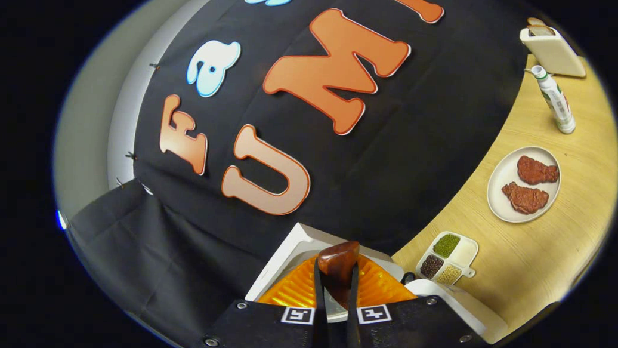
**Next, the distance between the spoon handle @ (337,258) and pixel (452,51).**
26 inches

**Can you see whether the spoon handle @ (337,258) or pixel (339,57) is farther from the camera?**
pixel (339,57)

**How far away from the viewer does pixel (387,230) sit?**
25 inches

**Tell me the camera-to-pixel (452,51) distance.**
13 inches

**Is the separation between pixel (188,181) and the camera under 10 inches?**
no

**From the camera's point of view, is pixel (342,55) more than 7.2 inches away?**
yes

